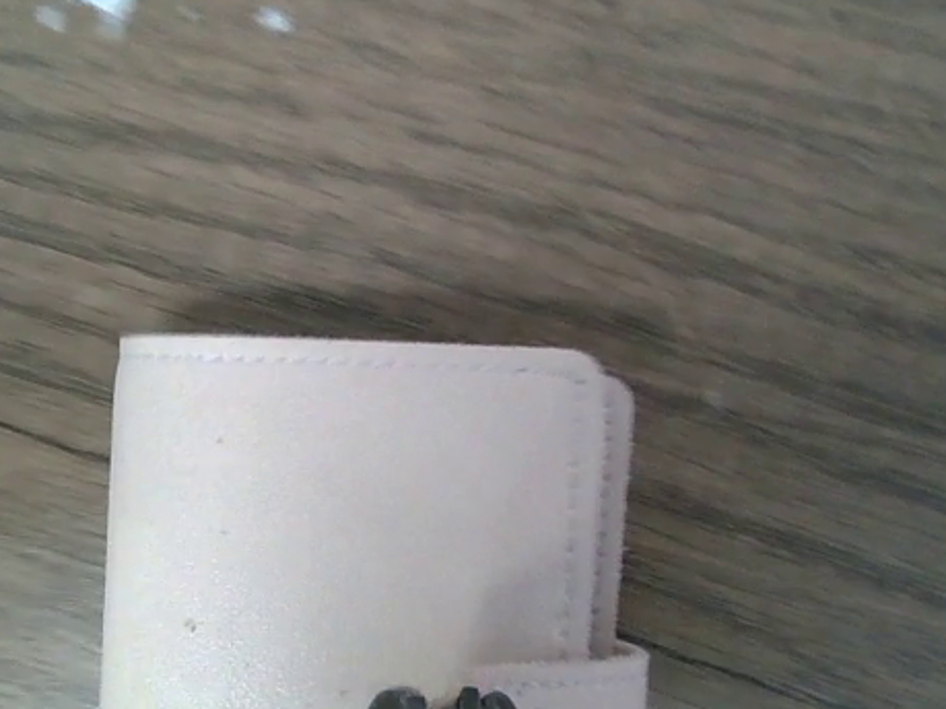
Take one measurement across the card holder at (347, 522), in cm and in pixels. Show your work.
Physical size ≈ 8.1 cm
Edge pixels: (104, 638), (646, 658)
Apparent size = √((646 − 104)² + (658 − 638)²) = 542 px
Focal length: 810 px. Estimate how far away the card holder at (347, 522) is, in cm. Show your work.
Depth = focal length × physical size / apparent size = 810 × 8.1 / 542 = 12.1 cm
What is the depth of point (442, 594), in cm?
11.1
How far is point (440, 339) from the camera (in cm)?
13.1
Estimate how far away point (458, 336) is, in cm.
13.0
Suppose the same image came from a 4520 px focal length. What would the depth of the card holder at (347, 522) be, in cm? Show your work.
Depth = focal length × physical size / apparent size = 4520 × 8.1 / 542 = 67.5 cm
